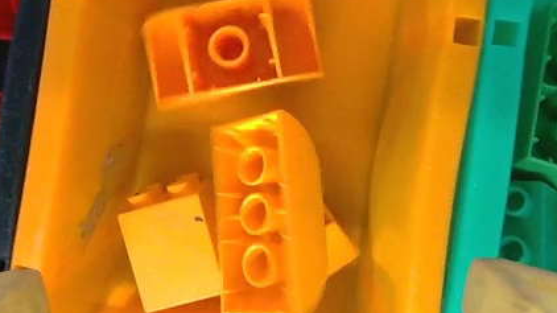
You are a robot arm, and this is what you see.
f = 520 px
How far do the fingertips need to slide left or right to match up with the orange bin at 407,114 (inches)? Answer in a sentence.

The lateral offset of the orange bin at 407,114 from the gripper fingertips is 2.0 in right.

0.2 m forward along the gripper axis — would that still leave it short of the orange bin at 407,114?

no

